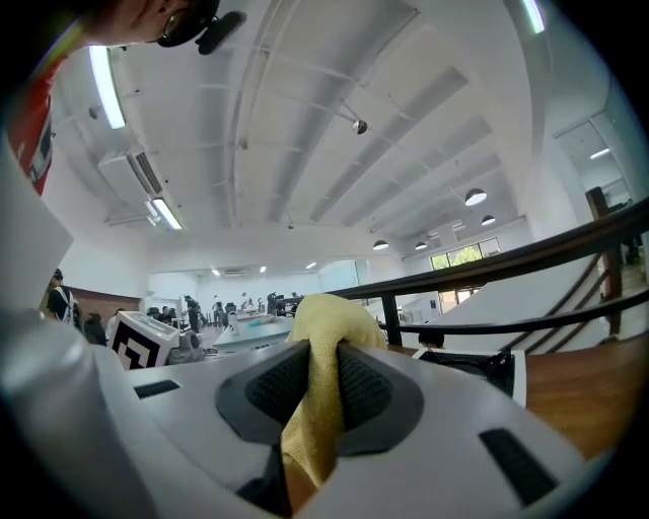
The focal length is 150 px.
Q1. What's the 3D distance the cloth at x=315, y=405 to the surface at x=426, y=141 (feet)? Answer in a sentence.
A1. That's roughly 14.0 ft.

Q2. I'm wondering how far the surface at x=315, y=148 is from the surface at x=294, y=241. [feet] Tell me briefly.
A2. Straight line: 9.7 ft.

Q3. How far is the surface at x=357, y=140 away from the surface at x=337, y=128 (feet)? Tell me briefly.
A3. Roughly 1.8 ft in a straight line.

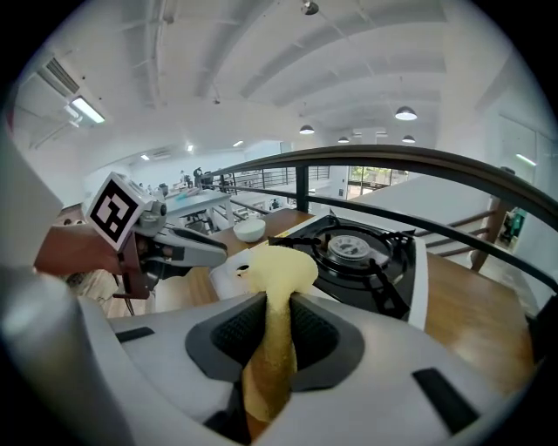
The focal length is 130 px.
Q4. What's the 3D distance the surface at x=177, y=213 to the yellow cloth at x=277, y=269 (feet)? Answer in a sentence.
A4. That's roughly 3.9 ft.

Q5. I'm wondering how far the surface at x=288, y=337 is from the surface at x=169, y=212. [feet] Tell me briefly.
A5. Straight line: 4.0 ft.

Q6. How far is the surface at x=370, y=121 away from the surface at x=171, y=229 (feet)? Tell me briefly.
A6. Roughly 22.4 ft in a straight line.

